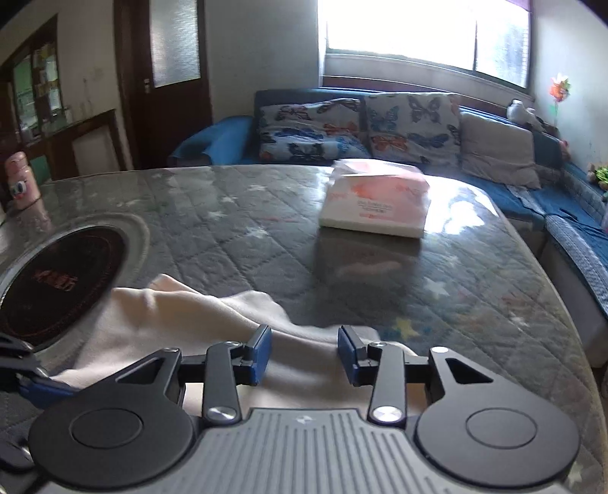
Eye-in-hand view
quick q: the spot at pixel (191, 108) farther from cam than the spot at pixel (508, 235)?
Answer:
yes
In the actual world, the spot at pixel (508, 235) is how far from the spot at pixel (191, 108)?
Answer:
2.335 metres
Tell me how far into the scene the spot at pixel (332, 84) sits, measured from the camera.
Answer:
1.783 metres
